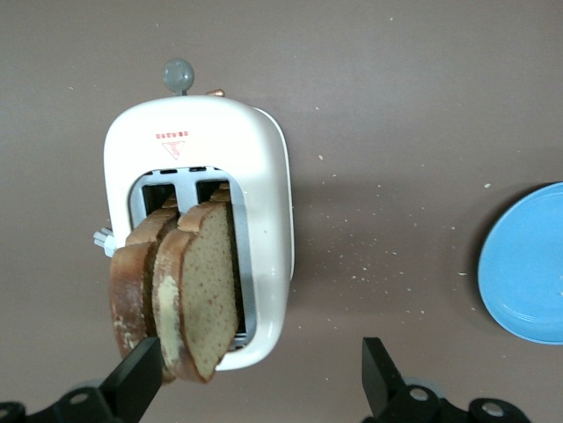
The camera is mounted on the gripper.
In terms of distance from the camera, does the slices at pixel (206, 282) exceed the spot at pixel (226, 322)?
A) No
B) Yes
A)
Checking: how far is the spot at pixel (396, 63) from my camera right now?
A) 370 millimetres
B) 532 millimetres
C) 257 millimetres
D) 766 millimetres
A)
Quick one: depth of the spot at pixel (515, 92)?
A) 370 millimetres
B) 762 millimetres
A)
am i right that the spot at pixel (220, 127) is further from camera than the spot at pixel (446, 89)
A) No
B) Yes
A)
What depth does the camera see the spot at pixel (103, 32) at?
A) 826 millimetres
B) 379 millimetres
B)
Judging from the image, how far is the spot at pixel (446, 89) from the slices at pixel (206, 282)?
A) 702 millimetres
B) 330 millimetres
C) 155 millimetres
B)
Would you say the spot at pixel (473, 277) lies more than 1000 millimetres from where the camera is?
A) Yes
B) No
B)
